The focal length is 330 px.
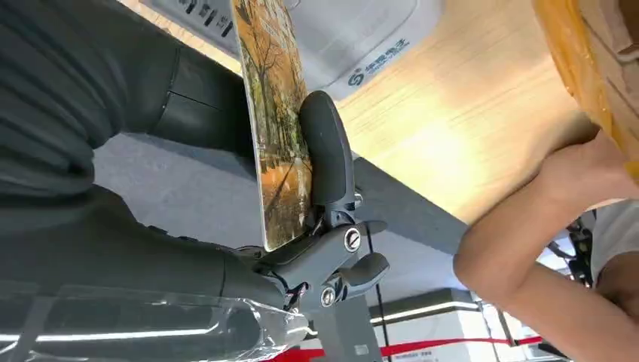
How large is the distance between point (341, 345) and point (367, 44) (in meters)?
1.082

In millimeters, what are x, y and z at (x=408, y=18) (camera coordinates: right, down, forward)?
(38, -71, 140)

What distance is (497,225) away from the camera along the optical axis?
41.7cm

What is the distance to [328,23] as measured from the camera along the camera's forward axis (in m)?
0.138

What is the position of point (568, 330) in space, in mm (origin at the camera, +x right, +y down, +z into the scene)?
(349, 207, 453)

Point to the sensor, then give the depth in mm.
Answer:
(354, 38), 146 mm

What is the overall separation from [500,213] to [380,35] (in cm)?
34.9

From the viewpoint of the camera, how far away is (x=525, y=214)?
1.236 ft

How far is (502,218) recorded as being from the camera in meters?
0.408

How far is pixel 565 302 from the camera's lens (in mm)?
455

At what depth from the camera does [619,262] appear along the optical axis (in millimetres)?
578

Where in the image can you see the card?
(275, 128)

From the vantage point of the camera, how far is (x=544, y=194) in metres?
0.345

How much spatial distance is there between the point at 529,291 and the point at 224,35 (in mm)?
513

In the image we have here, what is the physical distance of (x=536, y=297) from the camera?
1.504 ft
